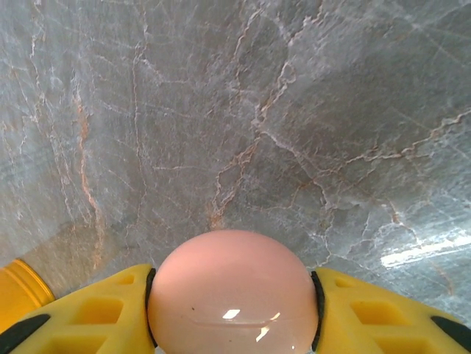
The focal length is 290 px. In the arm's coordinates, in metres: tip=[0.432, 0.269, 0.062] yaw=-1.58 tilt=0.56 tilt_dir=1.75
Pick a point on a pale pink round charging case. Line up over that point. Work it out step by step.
Pale pink round charging case: at (233, 295)
Going straight down, the gripper lands at: (239, 283)
Gap right in the picture ≈ 0.006 m, after correcting for the viewing angle (in raw pixels, the point is left of the landing spot)
Gap up in the picture ≈ 0.013 m, after correcting for the viewing angle (in raw pixels, the point is below the landing spot)
Picture right, in the arm's axes = (cos(yaw), sin(yaw)) = (cos(-1.58), sin(-1.58)) = (-0.009, -1.000)
Picture up, in the arm's axes = (-sin(yaw), cos(yaw)) = (1.000, -0.009)
Move = gap right × picture right + gap up × picture up = 0.006 × (-0.009, -1.000) + 0.013 × (1.000, -0.009) = (0.013, -0.006) m
Target = tip + move = (0.432, 0.269) + (0.013, -0.006) = (0.445, 0.263) m
Length of the move = √(0.013² + (-0.006)²) = 0.014 m
Lined up before moving (within 0.02 m)? 0.014 < 0.02, so yes
